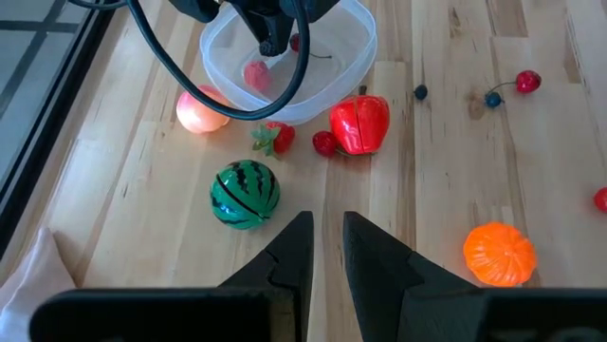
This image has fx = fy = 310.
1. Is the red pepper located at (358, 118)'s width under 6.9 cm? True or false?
True
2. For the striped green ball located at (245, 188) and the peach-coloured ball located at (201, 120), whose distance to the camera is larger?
The peach-coloured ball
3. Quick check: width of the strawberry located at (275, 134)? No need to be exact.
About 4 cm
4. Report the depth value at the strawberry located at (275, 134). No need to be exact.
About 30 cm
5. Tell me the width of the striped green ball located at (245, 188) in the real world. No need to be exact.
About 5 cm
